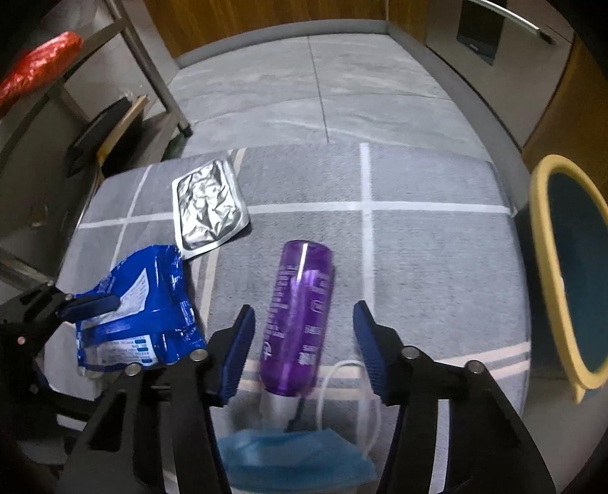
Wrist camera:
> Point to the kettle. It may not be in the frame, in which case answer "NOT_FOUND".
NOT_FOUND
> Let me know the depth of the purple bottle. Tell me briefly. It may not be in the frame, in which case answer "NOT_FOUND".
The depth is 4.9 inches.
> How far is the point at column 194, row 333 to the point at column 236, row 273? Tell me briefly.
That's roughly 2.2 inches.
